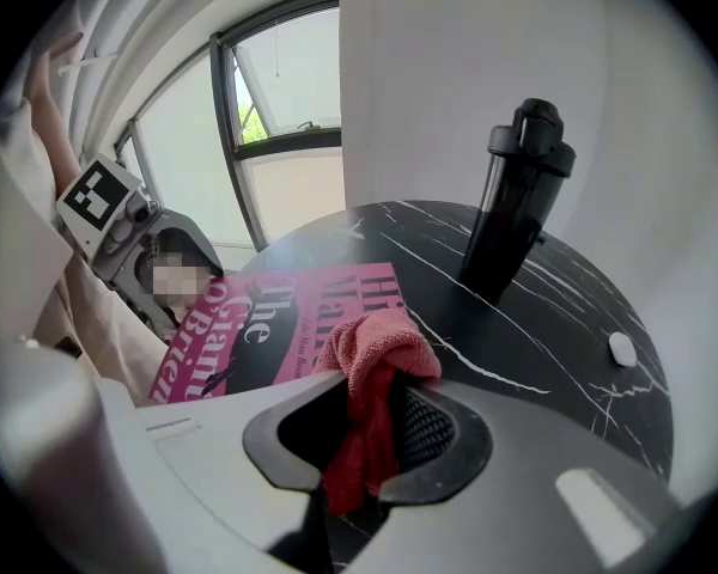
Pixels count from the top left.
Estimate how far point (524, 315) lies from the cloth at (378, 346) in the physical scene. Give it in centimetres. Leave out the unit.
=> 21.6
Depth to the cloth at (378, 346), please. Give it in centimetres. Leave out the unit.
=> 8.7
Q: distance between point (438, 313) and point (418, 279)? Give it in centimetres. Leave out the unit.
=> 5.9
